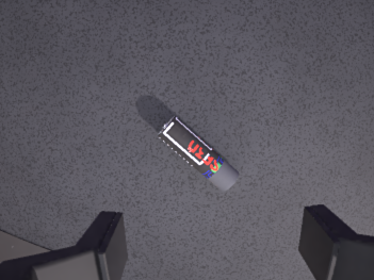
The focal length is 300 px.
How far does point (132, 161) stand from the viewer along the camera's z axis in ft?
0.83

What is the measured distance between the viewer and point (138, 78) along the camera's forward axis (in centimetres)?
23.6

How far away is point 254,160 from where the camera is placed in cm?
25.0

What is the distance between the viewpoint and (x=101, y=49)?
0.23m

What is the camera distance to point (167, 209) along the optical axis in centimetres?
26.1

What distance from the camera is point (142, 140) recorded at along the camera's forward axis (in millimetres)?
247

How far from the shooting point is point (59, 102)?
241mm

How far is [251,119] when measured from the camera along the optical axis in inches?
9.55
